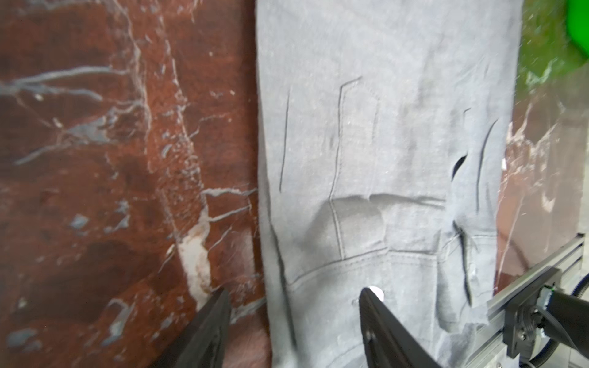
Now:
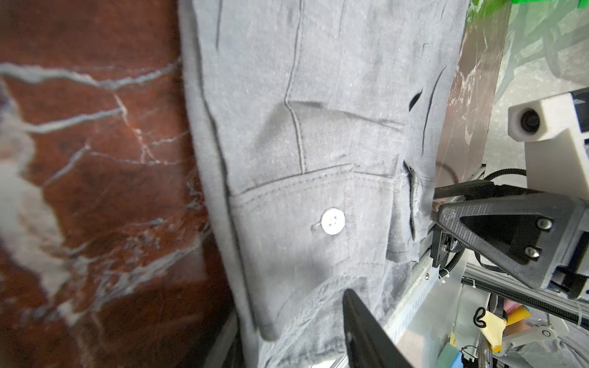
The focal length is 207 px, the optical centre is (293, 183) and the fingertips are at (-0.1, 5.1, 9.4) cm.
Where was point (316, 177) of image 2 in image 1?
[354, 262]
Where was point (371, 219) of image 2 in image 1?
[413, 294]
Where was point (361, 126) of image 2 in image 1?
[397, 209]
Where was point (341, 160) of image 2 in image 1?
[377, 246]
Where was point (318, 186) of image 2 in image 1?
[356, 269]
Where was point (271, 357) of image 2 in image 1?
out of view
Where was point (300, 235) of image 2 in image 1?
[342, 309]
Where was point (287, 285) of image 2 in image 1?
[330, 351]
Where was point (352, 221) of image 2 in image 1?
[392, 297]
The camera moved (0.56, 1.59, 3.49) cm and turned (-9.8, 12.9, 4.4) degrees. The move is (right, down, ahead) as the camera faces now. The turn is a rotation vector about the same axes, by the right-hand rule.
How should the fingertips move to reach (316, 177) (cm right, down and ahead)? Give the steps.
Same point in image 1: (354, 262)
Lens distortion: small, but non-square pixels can throw off triangulation
Depth by eye ≈ 9.1 cm
Right of the camera = (x − centre x) × depth / focal length = (316 − 293) × 9.1 / 207 = 1.0 cm
Down from the camera = (y − centre y) × depth / focal length = (177 − 183) × 9.1 / 207 = -0.3 cm
From the fingertips = (right, down, depth) − fingertips = (1.0, -0.3, 9.1) − (-0.1, 5.1, 9.4) = (1.1, -5.4, -0.3) cm
Between the fingers? no
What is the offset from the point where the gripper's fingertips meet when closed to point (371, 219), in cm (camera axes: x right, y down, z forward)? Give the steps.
Same point in image 1: (413, 294)
Lens distortion: small, but non-square pixels can throw off triangulation
Depth by eye ≈ 12.5 cm
Right of the camera ≈ 4.7 cm
Down from the camera ≈ 2.0 cm
From the fingertips = (right, down, depth) − fingertips = (4.7, 2.0, 12.5) − (-0.1, 5.1, 9.4) = (4.8, -3.1, 3.1) cm
Between the fingers? no
